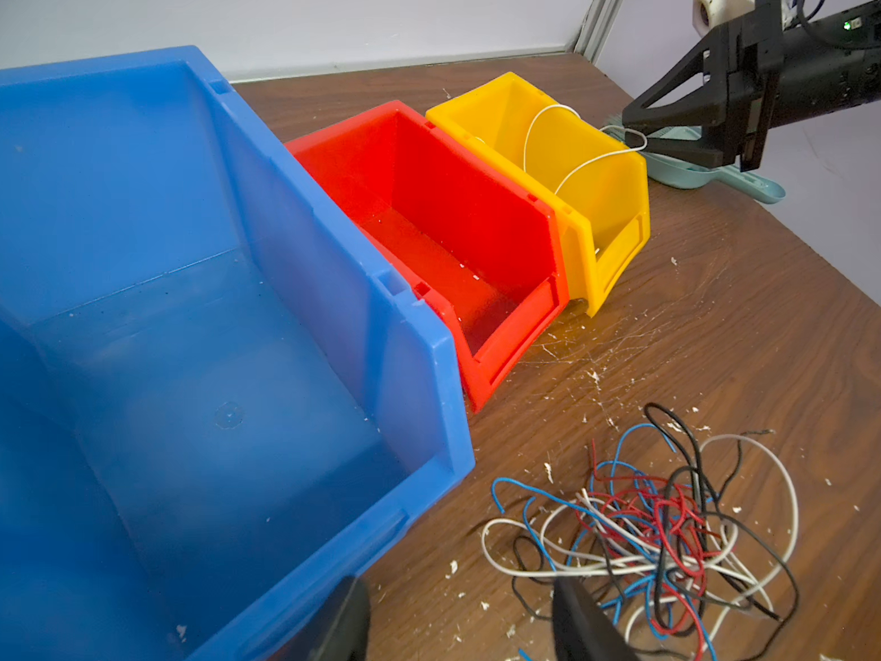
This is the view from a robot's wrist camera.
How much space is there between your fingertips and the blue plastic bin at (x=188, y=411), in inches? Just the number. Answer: 7.8
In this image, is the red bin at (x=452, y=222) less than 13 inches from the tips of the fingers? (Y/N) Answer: Y
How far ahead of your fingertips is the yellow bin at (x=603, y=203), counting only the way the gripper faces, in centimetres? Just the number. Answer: 30.9
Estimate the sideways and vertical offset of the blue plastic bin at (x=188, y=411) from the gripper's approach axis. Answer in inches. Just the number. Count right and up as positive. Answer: [-6.0, -1.2]
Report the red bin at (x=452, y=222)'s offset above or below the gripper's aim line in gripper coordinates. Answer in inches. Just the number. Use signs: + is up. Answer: 1.9
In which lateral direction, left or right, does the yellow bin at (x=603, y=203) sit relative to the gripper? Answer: right
